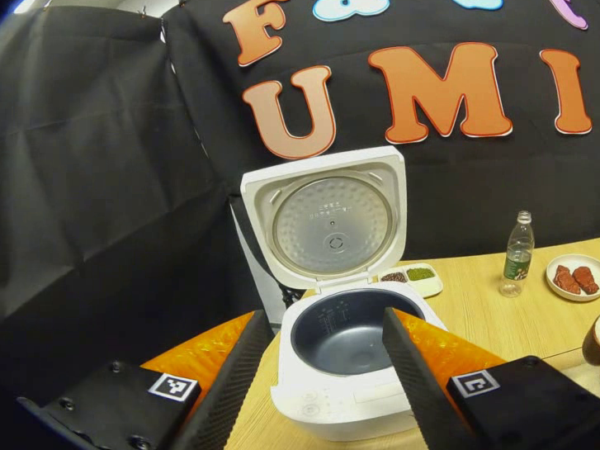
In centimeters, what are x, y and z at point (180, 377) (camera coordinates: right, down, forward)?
(-4.4, 6.2, 7.2)

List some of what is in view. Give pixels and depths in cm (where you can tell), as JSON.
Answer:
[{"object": "dark inner pot", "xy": [348, 329], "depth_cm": 47.3}, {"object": "rice cooker", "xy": [342, 366], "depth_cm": 39.5}, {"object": "small dish", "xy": [413, 278], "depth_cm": 63.5}, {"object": "water bottle", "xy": [515, 255]}, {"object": "wooden table", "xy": [498, 321], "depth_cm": 38.8}]

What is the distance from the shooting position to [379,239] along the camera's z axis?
0.420m

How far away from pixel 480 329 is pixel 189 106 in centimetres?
123.9

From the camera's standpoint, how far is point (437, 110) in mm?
539

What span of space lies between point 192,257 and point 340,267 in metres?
0.576

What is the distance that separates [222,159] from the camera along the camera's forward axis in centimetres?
99.1

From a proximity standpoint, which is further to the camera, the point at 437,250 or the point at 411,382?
the point at 437,250

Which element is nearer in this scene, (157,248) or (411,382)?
(411,382)

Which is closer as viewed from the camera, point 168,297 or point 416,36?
point 416,36

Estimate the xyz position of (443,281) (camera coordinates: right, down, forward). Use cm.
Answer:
(36.3, 16.9, 58.9)

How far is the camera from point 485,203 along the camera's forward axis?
0.594 m

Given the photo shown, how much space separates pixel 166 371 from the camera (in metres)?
0.080

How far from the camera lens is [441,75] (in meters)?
0.487

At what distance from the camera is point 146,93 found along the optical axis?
714mm

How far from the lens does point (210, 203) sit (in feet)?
3.118

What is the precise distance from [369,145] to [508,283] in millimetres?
546

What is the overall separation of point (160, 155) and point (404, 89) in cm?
76.4
